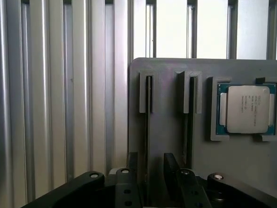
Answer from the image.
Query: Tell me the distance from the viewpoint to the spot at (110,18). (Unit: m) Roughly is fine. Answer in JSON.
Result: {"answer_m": 0.18}
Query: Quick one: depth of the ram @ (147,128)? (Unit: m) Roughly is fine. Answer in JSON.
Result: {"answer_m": 0.16}
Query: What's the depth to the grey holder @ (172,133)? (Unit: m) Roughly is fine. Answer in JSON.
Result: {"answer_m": 0.18}
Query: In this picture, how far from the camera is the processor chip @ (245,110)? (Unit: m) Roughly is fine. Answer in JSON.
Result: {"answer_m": 0.16}
